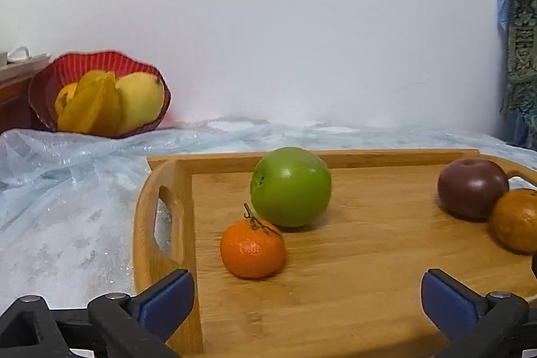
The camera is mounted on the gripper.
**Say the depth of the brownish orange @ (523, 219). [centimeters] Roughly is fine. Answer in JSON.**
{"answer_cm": 26}

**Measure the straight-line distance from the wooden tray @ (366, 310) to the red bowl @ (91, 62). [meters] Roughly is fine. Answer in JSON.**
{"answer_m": 0.59}

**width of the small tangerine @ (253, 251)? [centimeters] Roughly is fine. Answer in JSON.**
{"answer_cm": 4}

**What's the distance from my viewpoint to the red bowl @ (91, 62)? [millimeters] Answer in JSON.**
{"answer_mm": 558}

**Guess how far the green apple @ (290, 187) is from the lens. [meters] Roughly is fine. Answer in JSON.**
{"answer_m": 0.27}

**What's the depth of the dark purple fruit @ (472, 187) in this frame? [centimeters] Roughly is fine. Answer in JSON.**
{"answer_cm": 31}

